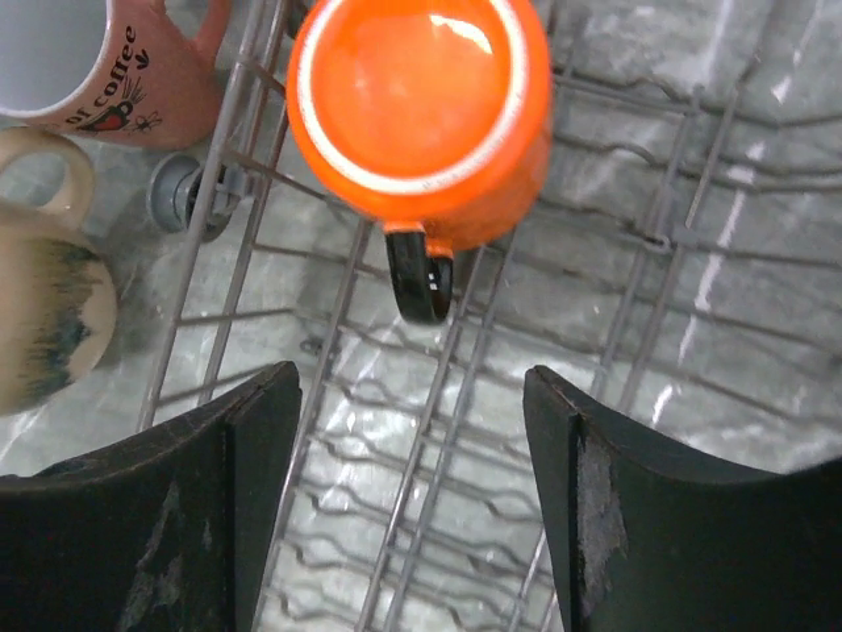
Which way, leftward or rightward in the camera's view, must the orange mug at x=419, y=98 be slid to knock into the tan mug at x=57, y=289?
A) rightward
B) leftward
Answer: B
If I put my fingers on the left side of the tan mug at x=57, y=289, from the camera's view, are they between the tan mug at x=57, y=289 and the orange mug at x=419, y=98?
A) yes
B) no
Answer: B
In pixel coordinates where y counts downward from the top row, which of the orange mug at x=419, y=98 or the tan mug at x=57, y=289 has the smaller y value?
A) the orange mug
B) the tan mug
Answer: A
